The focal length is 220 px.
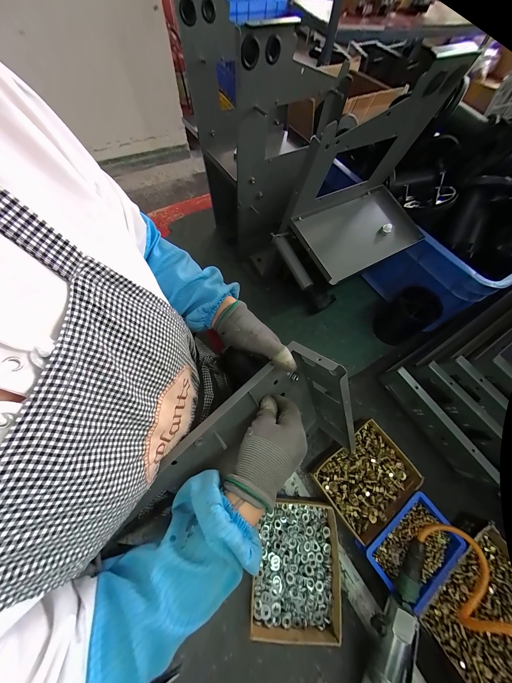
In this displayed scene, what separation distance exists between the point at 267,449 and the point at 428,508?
376 mm

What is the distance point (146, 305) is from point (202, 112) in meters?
0.600

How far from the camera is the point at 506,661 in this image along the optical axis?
34.2 cm

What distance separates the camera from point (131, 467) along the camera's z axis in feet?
0.601

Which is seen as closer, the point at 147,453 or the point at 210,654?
the point at 147,453

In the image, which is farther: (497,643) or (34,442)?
(497,643)

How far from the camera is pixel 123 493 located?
0.175 metres

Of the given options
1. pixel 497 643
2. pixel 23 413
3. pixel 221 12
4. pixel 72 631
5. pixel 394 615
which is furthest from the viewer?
pixel 221 12

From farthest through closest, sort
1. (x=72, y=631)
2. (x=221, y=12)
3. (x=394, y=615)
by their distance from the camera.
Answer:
(x=221, y=12)
(x=394, y=615)
(x=72, y=631)

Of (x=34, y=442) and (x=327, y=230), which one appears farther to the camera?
(x=327, y=230)

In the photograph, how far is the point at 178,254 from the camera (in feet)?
1.078

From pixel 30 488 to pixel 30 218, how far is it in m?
0.162

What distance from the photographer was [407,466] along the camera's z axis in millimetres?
441

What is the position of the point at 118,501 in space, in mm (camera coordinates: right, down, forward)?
(-109, 127, 173)

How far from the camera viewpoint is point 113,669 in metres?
0.169

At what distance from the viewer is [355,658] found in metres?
0.349

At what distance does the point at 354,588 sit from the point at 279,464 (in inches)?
14.06

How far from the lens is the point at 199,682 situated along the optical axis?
328mm

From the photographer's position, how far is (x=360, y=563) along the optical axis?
0.391 m

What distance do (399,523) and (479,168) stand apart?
708 millimetres

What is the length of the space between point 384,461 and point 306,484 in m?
0.159

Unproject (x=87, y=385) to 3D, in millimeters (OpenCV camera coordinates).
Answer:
(-118, 31, 153)

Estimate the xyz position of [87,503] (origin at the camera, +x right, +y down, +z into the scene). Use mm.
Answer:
(-118, 114, 153)
